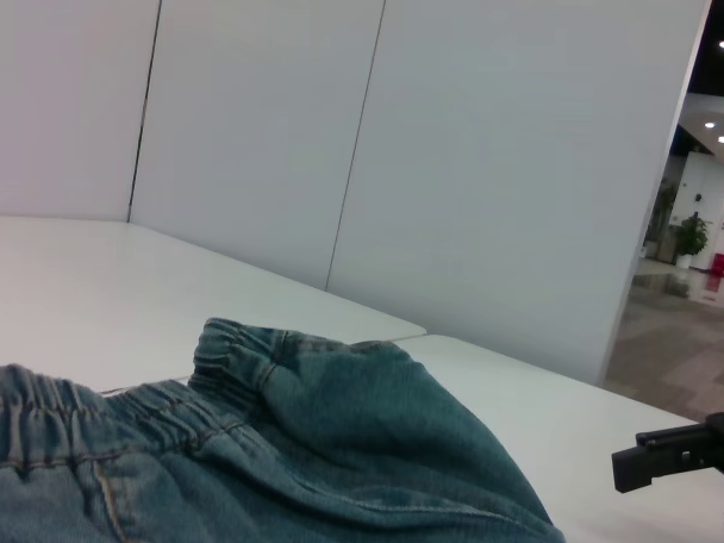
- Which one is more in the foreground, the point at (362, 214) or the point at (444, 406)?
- The point at (444, 406).
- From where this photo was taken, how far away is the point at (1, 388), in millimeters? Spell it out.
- Two hundred seventy-six millimetres.
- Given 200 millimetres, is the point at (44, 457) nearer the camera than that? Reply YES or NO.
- NO.
